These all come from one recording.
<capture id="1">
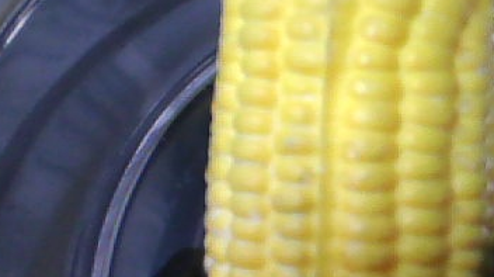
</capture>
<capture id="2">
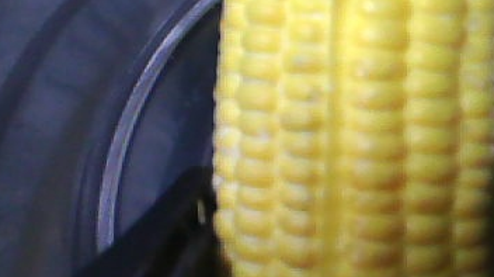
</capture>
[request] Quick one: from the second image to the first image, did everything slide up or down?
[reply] down
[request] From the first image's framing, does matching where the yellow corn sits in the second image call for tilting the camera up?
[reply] no
